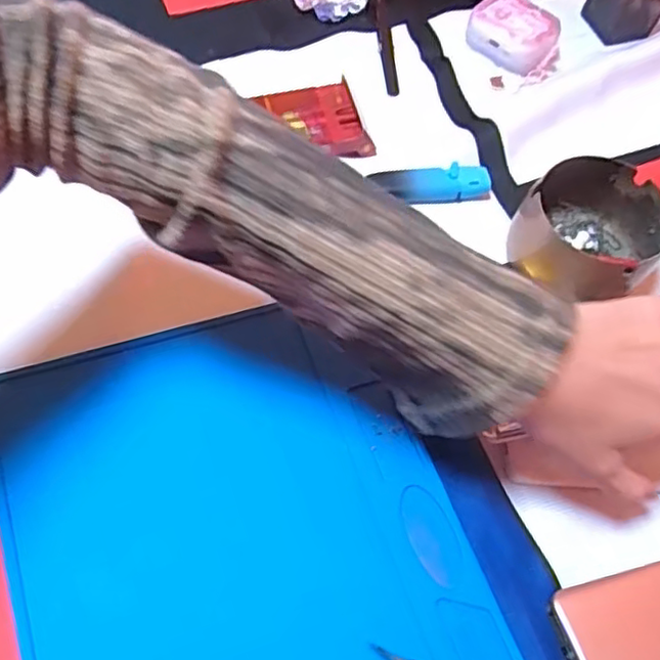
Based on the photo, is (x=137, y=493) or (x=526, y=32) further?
(x=526, y=32)

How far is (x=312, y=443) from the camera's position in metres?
0.354

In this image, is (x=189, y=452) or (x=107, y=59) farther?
(x=189, y=452)

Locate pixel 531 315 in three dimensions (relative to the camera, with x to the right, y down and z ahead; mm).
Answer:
(81, -4, 270)

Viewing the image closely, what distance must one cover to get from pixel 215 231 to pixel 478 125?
297 mm

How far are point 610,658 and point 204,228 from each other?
278mm

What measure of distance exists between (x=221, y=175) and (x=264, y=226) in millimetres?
25

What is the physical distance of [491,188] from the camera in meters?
0.464

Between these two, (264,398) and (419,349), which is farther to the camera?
(264,398)

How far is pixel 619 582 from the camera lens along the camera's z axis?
33.1cm

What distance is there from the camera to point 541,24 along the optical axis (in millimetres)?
527

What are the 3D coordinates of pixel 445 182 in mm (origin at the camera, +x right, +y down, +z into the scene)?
(76, -97, 454)

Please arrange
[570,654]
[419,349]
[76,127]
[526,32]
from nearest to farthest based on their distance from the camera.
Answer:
[76,127] → [419,349] → [570,654] → [526,32]

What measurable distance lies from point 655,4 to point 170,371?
0.494 metres

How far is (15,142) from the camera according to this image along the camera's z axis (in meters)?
0.238

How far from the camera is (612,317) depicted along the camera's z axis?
11.61 inches

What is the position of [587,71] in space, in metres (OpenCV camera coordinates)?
(0.198, -0.197, 0.542)

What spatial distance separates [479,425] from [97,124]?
0.204 m

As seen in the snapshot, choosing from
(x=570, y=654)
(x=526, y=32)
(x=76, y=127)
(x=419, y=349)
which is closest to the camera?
(x=76, y=127)

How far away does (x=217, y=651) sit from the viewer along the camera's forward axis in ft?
0.991

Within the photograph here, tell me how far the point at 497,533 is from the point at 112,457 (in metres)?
0.217

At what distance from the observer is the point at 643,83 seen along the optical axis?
533mm

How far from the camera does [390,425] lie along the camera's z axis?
0.364 meters
